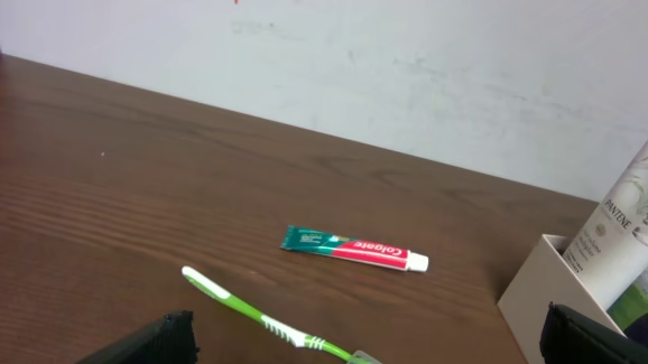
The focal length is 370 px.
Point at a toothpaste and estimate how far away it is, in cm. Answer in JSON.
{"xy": [317, 242], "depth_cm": 36.2}
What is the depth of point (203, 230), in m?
0.35
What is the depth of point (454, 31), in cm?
52.3
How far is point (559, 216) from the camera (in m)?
0.57
